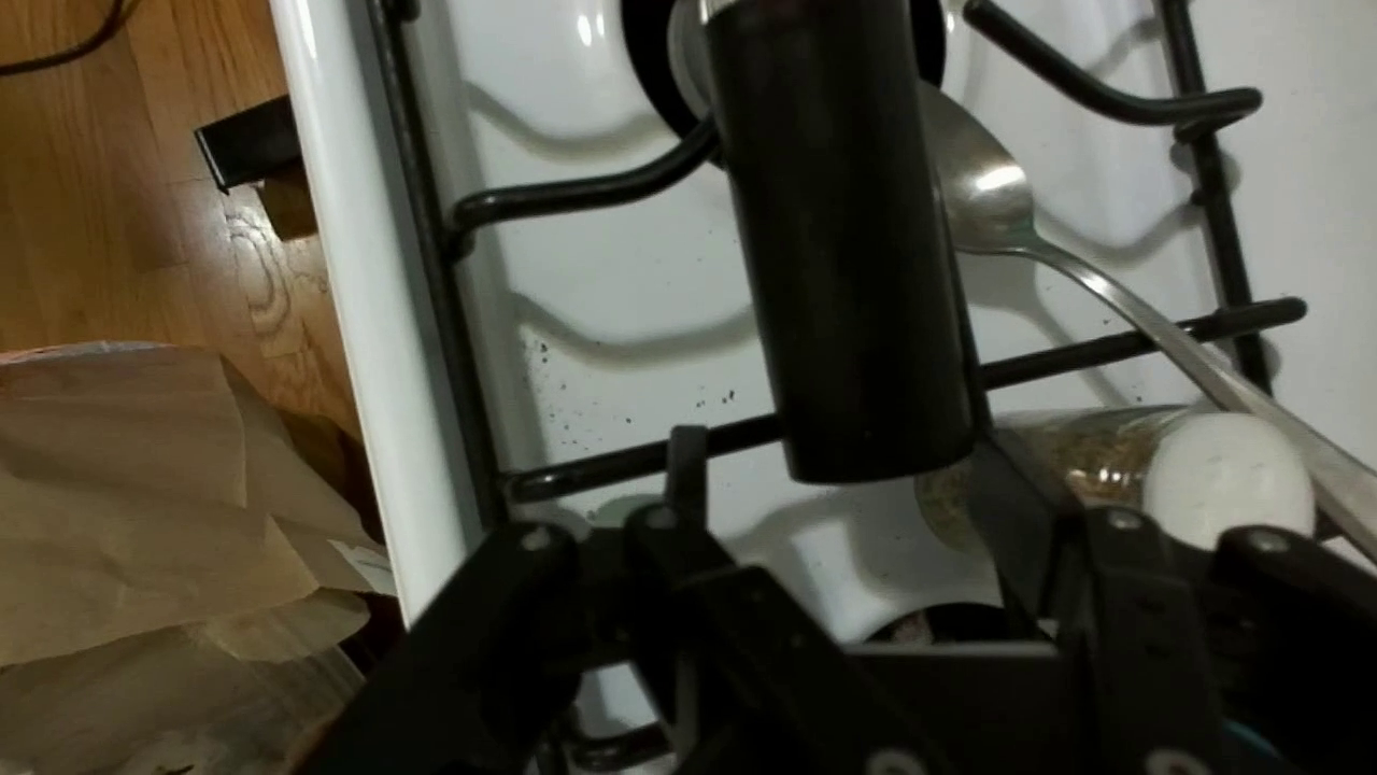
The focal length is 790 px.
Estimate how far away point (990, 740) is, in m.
0.083
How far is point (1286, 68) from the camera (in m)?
0.254
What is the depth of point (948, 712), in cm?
8.6
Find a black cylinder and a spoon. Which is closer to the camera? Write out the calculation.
Black cylinder: at (814, 66), depth ≈ 14.0 cm
Spoon: at (987, 192), depth ≈ 21.8 cm
Depths: 14.0 < 21.8
Closer to the camera: black cylinder
